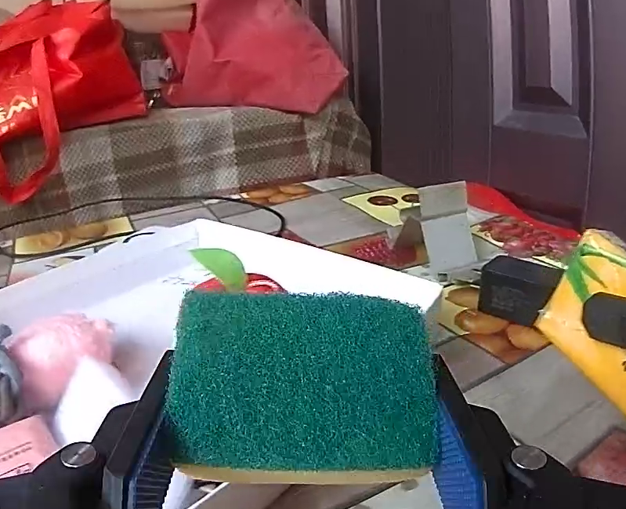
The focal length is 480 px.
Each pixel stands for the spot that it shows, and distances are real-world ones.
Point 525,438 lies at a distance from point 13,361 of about 27 cm.
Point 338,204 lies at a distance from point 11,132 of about 47 cm.
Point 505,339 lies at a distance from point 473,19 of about 71 cm.
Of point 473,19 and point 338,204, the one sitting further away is point 473,19.
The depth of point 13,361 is 21 cm.
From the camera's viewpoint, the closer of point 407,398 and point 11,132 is point 407,398.
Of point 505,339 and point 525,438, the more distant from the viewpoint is point 505,339.
